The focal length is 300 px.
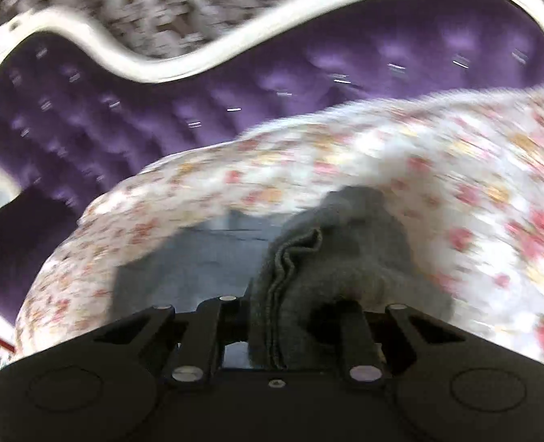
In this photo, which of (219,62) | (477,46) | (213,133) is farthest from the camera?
(213,133)

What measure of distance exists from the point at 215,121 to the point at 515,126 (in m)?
0.47

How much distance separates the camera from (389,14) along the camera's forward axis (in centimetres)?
31.1

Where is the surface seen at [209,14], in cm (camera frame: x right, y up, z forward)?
(-11.6, 37.2, 44.7)

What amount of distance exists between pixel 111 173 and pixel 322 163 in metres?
0.52

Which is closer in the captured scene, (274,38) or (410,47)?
(410,47)

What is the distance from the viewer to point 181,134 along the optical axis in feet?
1.83

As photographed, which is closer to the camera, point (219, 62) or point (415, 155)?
point (415, 155)

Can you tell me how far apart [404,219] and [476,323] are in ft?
0.38

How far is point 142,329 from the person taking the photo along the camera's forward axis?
7.5 centimetres

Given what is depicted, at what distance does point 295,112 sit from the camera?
17.80 inches

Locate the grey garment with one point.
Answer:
(298, 269)

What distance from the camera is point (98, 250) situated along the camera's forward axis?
1.528 feet

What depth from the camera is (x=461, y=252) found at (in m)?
0.21

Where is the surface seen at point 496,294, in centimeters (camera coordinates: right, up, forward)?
(16.7, -5.5, 17.5)

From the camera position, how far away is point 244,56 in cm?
43.2

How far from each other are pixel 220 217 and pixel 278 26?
0.30 metres

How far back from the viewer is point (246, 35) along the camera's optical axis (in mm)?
415
